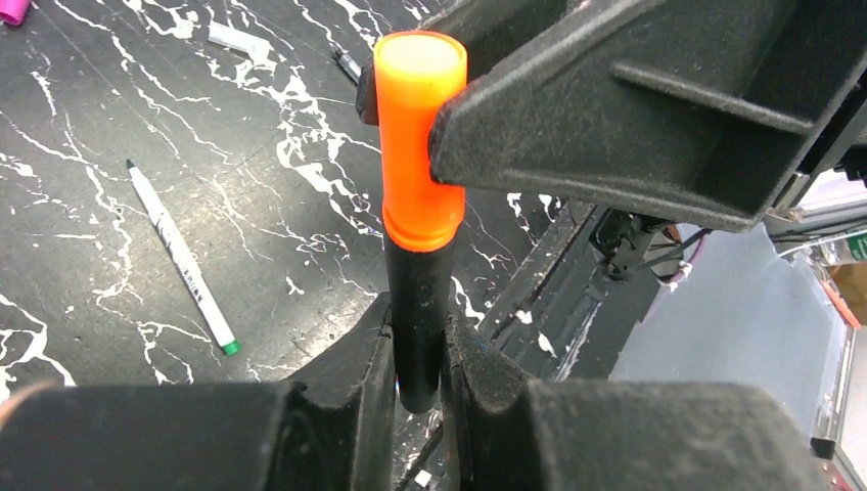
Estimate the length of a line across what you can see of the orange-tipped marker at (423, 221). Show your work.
Physical size ~ 1.5 cm
Opposite edges: (383, 221), (460, 221)
Size in the image = 460 - 383 = 77 px
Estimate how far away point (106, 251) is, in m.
0.258
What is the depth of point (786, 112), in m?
0.091
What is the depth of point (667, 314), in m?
0.520
